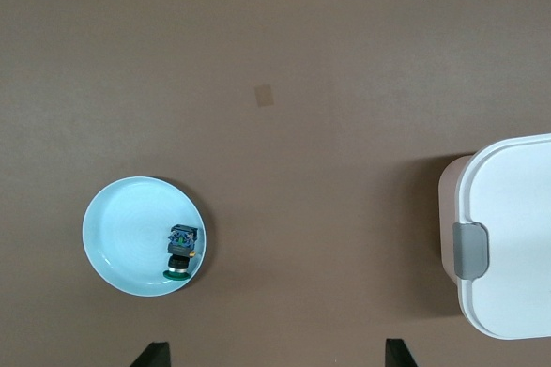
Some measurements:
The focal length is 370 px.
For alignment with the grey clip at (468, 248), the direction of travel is right.
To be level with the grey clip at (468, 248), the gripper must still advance 24.1 cm.
